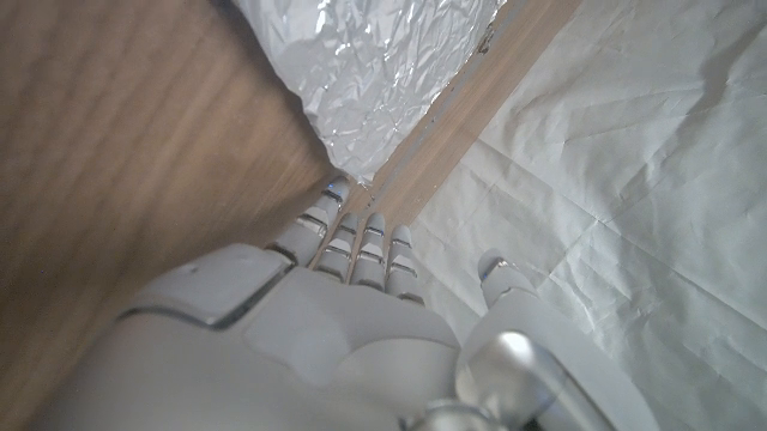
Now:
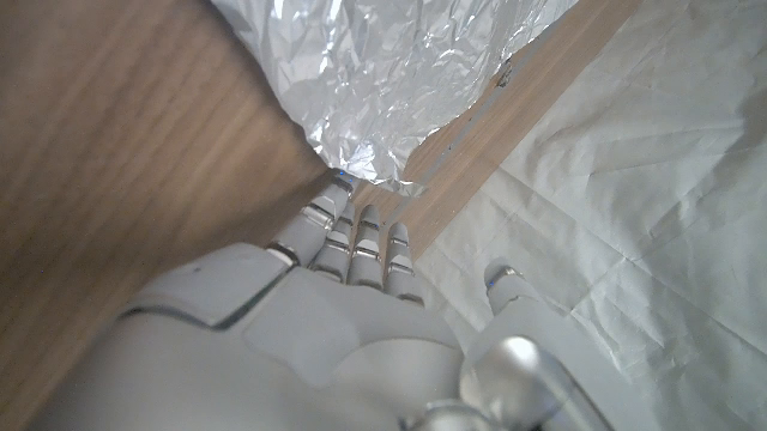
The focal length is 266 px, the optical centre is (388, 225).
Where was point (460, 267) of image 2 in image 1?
[444, 241]
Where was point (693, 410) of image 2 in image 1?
[655, 351]
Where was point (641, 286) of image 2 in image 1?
[612, 246]
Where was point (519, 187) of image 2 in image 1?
[498, 157]
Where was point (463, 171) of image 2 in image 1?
[444, 145]
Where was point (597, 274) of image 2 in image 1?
[572, 238]
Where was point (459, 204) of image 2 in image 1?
[440, 178]
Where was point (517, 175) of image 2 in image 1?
[495, 145]
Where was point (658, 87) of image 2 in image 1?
[627, 51]
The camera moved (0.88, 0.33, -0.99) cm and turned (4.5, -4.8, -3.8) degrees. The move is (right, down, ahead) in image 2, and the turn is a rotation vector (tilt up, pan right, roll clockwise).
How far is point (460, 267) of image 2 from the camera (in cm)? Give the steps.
Match in image 1: (444, 241)
Lens distortion: small
Without the rotation = (444, 241) rotated by (-4.5, 4.8, 3.8) degrees = (466, 267)
Shift in x = 466 - 460 = 6 px, too small to triangulate
Depth ~ 51.5 cm
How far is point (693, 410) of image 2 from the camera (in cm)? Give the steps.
Match in image 1: (655, 351)
Lens distortion: small, but non-square pixels can throw off triangulation
Depth ~ 36.5 cm
